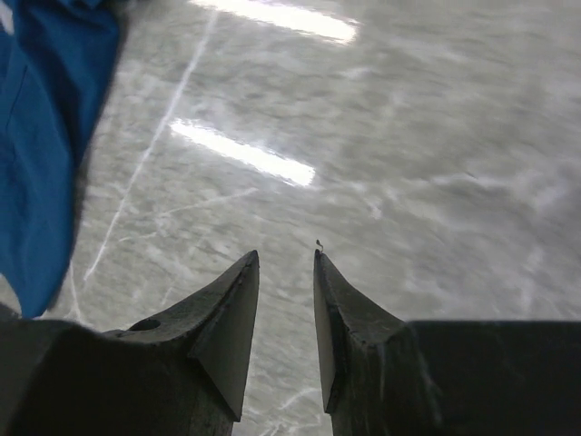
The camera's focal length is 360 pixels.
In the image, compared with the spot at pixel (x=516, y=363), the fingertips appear higher.
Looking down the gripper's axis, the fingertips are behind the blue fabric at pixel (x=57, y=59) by 16.4 centimetres.
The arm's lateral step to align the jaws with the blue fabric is 16.7 centimetres to the left.
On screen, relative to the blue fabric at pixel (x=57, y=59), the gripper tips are lower.
